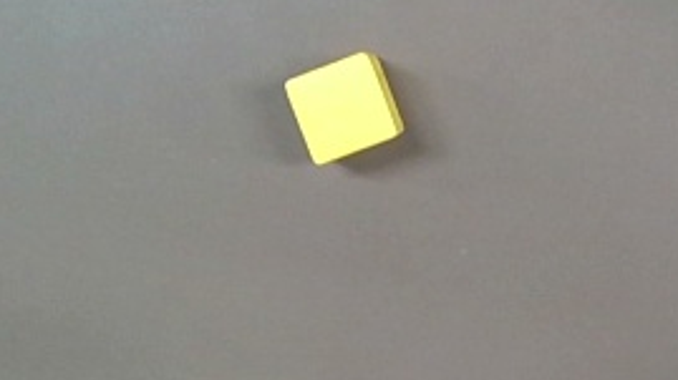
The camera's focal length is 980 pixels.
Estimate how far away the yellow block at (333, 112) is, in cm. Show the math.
Real span: about 5.5 cm
Edge pixels: (298, 126), (392, 90)
Apparent span = sqrt((392 - 298)^2 + (126 - 90)^2) = 101 px
Distance from the camera = focal length * real span / apparent span = 980 * 5.5 / 101 = 53.4 cm
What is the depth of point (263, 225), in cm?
59.2
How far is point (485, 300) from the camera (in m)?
0.595
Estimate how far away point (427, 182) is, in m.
0.586
